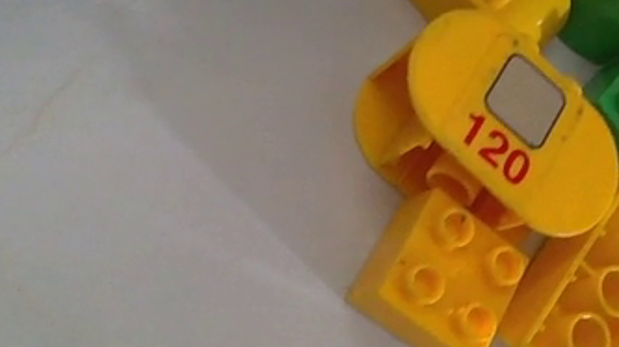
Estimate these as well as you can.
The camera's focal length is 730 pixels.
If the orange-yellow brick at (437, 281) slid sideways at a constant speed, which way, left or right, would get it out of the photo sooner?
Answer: right
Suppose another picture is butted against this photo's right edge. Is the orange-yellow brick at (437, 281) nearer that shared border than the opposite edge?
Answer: yes
